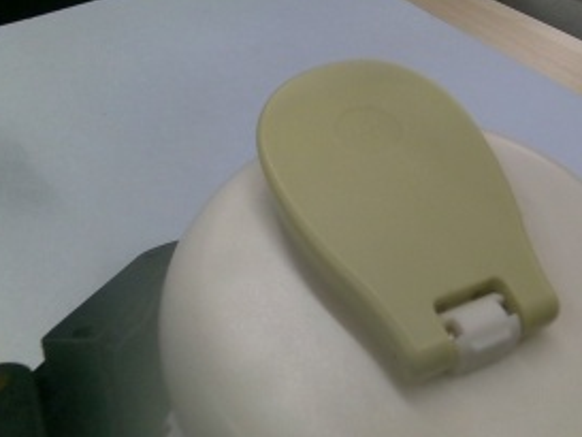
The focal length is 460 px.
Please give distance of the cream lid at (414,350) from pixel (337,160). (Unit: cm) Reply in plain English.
A straight line from the cream lid at (414,350) to pixel (337,160) would be 2.9 centimeters long.
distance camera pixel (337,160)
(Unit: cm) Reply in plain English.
The distance between the lens and pixel (337,160) is 6.7 centimeters.
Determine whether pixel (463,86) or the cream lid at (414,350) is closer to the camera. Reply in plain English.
Of the cream lid at (414,350) and pixel (463,86), the one nearer the lens is the cream lid at (414,350).
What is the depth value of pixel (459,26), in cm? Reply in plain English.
The distance from the camera to pixel (459,26) is 38.3 centimeters.
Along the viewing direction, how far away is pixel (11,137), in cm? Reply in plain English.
Pixel (11,137) appears at a camera distance of 29.2 centimeters.
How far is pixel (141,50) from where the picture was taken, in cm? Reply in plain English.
Measured from the camera, pixel (141,50) is 35.0 centimeters away.
